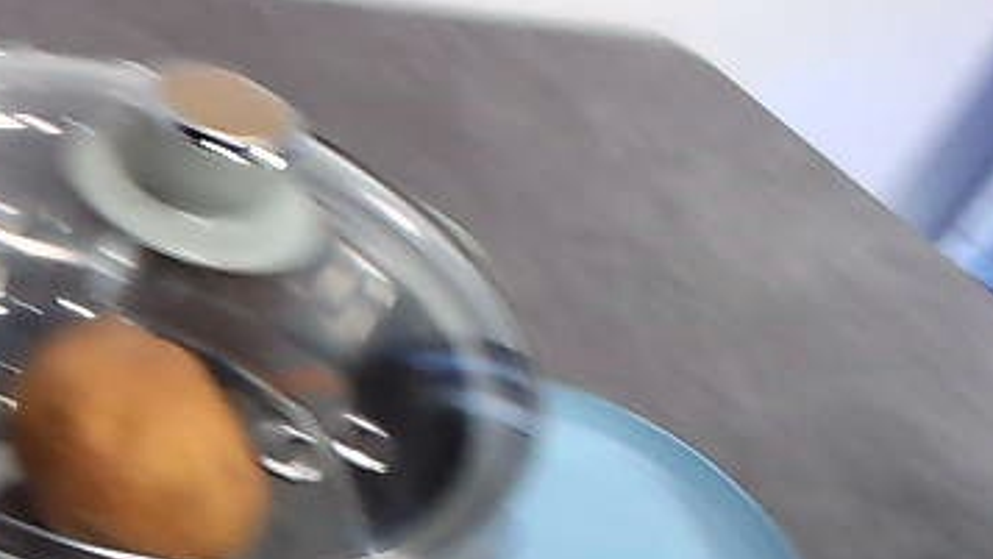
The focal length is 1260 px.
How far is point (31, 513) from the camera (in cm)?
39.6
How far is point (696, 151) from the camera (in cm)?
101.4
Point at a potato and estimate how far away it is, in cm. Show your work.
Pixel: (134, 451)
Opposite edges: (18, 408), (260, 468)
Size in pixels = √((260 - 18)² + (468 - 408)²) = 249 px
Actual size ≈ 7.5 cm
Depth = focal length · actual size / size in pixels = 1260 · 7.5 / 249 = 38.0 cm
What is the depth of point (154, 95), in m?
0.328
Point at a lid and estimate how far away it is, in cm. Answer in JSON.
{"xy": [179, 221], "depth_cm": 32.9}
